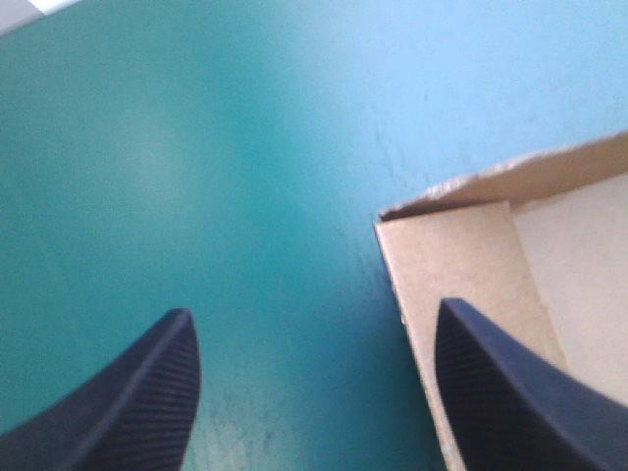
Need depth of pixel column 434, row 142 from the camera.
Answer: 33.5cm
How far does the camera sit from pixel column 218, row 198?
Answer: 36.8cm
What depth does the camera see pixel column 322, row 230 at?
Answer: 34.6cm
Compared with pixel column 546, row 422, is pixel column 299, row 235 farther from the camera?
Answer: yes
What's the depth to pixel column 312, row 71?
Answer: 36.4cm
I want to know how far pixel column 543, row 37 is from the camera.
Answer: 32.6cm
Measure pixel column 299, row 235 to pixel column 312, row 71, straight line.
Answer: 12.4cm
